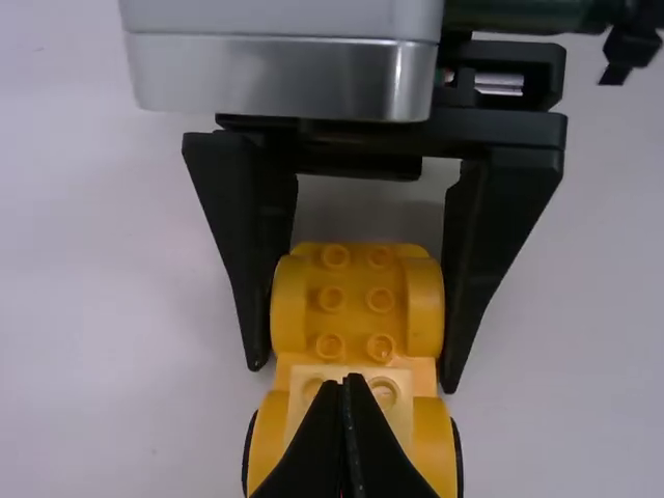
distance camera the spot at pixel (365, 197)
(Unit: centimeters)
18.5 centimeters, roughly.
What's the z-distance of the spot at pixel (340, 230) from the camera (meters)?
About 0.177 meters.
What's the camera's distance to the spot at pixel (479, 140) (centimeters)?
About 10.2 centimeters from the camera.
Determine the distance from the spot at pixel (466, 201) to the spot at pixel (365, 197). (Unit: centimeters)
Best guess: 7.0 centimeters.
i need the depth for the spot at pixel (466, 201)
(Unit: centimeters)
Maybe 12.1 centimeters.
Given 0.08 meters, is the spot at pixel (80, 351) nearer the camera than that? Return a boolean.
false
